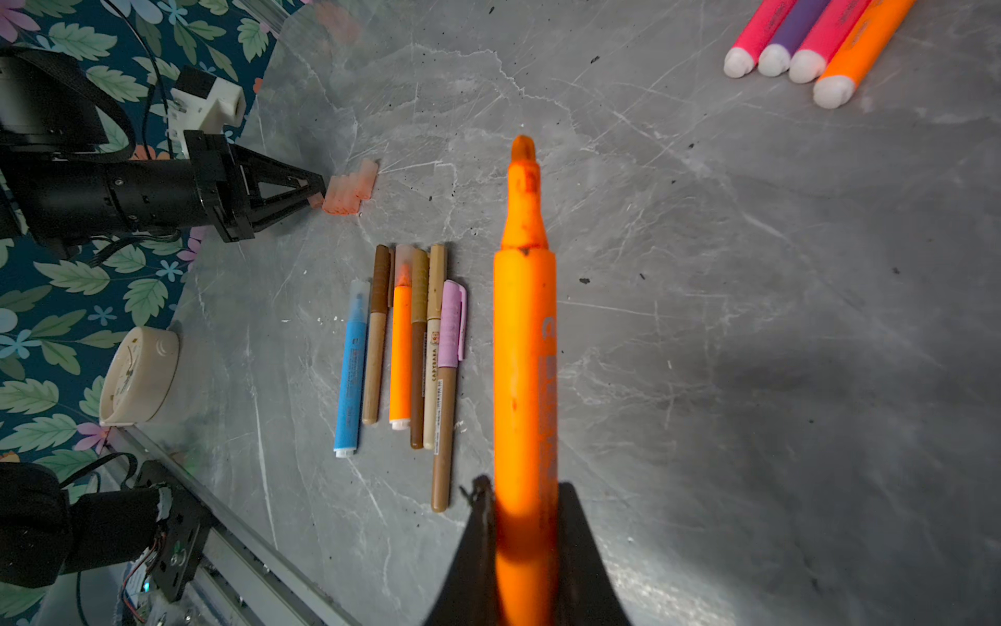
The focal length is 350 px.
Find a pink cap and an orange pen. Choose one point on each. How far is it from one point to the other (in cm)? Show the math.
Pink cap: at (453, 294), depth ≈ 24.3 cm
Orange pen: at (523, 262), depth ≈ 7.2 cm
Gap across the image ≈ 4.4 cm
Depth gap = 24.3 - 7.2 = 17.1 cm
Total distance = sqrt(gap across the image^2 + depth gap^2) = sqrt(4.4^2 + 17.1^2) = 17.7 cm
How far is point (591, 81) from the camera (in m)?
0.242
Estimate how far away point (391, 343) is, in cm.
27.8
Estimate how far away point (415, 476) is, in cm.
23.3
